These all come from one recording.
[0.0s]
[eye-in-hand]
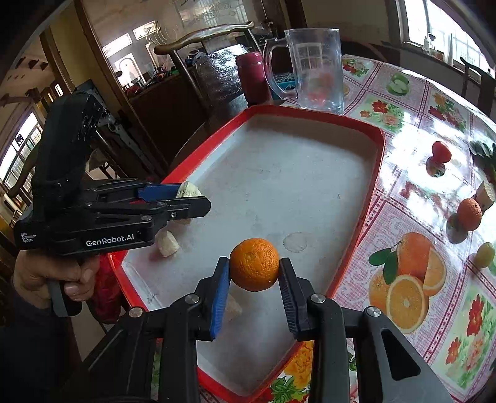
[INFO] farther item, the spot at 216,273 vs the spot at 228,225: The spot at 228,225
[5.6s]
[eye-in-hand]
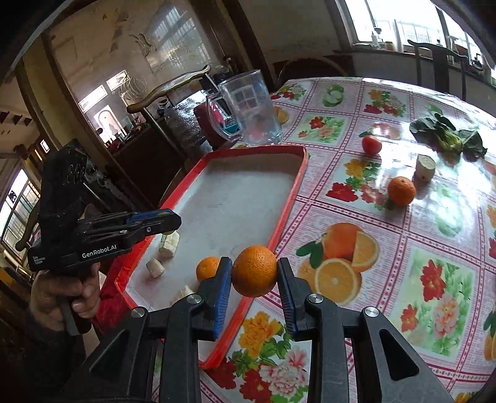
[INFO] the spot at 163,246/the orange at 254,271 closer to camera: The orange at 254,271
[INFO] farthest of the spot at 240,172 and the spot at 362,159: The spot at 240,172
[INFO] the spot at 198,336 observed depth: 6.5 cm
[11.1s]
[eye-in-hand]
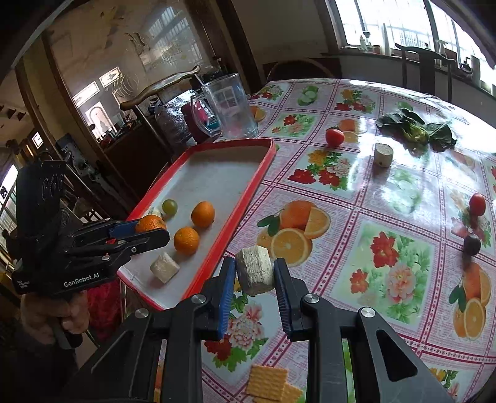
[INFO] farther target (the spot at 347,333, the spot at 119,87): The spot at 119,87
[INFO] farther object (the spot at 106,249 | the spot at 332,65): The spot at 332,65
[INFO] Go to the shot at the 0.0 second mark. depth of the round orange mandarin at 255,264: 11.1 cm
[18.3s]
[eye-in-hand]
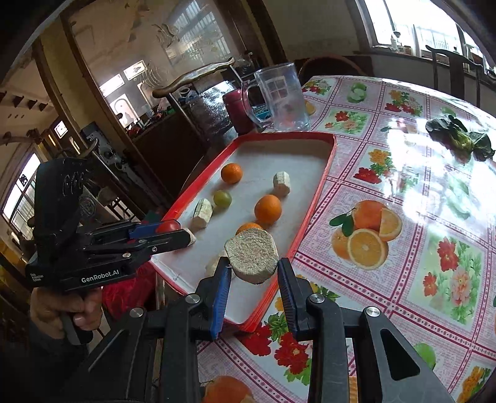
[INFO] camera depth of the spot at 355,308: 13.7 cm
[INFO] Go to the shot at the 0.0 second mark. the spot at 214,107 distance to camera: 62.6 cm
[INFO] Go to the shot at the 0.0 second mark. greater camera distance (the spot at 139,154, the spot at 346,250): The spot at 139,154
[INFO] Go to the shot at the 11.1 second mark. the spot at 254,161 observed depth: 32.9 cm
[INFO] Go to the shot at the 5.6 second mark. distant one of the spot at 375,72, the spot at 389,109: The spot at 375,72
